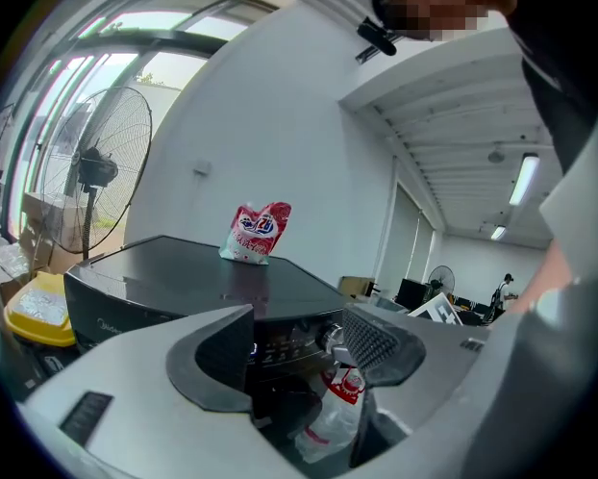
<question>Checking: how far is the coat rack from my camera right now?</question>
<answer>I can't tell, because I don't see any coat rack.</answer>
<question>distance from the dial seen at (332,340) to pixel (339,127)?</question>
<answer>Best guess: 157.4 centimetres.</answer>
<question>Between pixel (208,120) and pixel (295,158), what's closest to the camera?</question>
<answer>Pixel (208,120).</answer>
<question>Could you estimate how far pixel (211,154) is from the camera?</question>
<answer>Around 72.3 centimetres.</answer>
